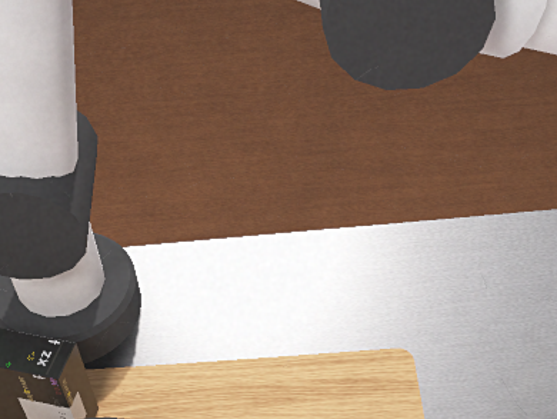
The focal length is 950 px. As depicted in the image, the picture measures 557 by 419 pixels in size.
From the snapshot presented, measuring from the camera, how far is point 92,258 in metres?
0.66

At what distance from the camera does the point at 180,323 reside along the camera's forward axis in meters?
0.71

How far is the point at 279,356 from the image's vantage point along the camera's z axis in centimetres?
68.5

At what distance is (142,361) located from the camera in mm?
688

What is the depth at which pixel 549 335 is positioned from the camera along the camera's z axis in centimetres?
69.0

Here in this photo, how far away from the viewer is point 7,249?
60.0 cm
